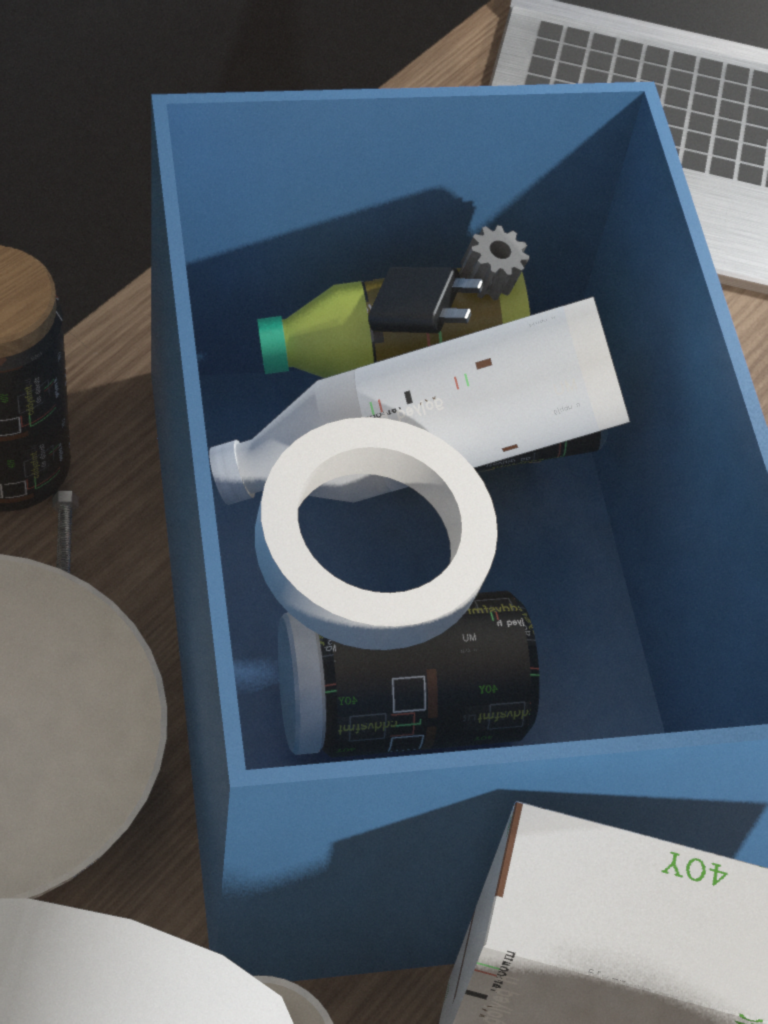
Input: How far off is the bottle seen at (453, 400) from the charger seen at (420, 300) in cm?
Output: 9.7
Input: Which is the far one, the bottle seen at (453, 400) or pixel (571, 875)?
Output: bottle seen at (453, 400)
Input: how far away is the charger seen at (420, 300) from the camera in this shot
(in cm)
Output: 95.7
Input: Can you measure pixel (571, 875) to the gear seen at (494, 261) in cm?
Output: 36.1
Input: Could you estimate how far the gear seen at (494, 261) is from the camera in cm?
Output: 96.2
